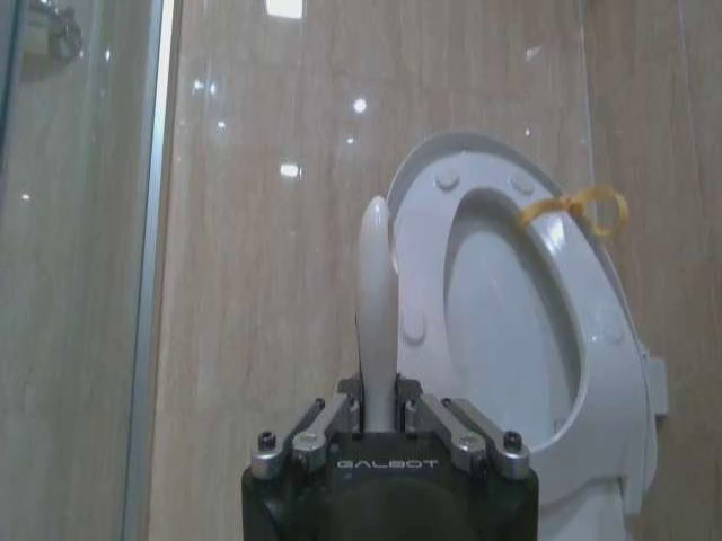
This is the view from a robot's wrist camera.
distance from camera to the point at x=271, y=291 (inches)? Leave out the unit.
31.5

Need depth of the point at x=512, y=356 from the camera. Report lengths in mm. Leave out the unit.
578

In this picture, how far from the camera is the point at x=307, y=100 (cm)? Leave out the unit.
88.9

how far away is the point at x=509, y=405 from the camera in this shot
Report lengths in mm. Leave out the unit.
563

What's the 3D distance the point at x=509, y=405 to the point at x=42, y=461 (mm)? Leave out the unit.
796

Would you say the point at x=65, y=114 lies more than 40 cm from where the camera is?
Yes.

